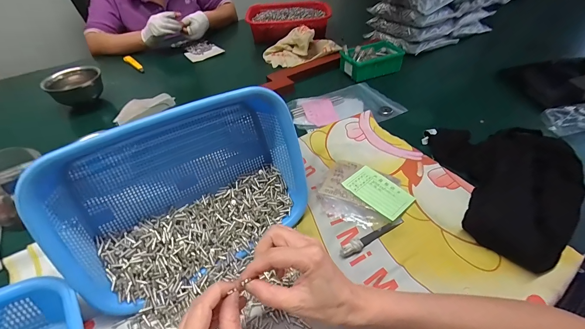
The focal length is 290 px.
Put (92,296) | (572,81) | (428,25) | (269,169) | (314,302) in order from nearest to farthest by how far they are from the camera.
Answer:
1. (314,302)
2. (92,296)
3. (269,169)
4. (572,81)
5. (428,25)

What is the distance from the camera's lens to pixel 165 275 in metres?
0.353

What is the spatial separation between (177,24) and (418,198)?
844 millimetres

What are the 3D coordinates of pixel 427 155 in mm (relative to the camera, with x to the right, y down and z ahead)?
(239, -16, 508)

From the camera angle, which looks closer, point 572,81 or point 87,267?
point 87,267

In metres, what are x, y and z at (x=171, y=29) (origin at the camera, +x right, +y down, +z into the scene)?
(-0.365, -0.407, 0.868)

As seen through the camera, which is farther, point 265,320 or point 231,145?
point 231,145

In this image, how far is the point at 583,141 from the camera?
0.528 m

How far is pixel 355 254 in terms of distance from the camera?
376mm

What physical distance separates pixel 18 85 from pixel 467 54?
139.8 cm

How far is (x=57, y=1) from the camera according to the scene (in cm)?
103.3

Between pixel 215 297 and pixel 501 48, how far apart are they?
34.80 inches

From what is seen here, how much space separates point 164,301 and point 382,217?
0.980 ft

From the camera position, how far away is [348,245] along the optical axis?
374 millimetres

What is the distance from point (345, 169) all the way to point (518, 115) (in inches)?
19.00

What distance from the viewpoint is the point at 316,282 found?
25.0cm

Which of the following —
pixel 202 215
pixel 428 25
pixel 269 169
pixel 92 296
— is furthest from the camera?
pixel 428 25

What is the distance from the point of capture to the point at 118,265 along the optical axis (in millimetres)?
344

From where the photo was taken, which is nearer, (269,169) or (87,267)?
(87,267)

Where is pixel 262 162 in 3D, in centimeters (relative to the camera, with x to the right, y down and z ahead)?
(-4.5, -0.4, 43.6)

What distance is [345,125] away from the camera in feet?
1.879

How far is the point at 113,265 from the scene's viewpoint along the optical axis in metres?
0.345

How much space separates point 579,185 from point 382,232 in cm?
28.4
